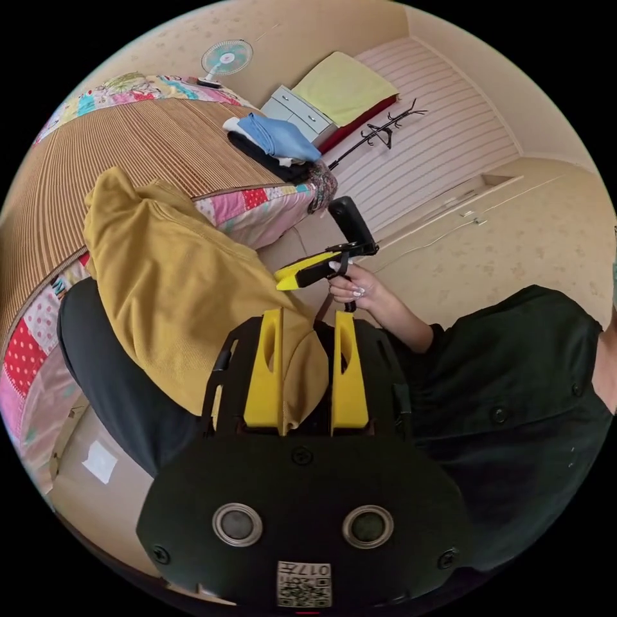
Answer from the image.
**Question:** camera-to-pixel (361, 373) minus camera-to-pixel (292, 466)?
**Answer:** It's 0.037 m farther away.

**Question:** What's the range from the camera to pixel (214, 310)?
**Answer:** That's 0.199 m.

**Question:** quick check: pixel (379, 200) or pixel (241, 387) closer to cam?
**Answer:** Pixel (241, 387) is the nearer one.

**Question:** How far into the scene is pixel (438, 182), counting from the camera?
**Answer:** Approximately 1.709 m.

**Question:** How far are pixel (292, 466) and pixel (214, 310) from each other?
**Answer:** Around 0.197 m.

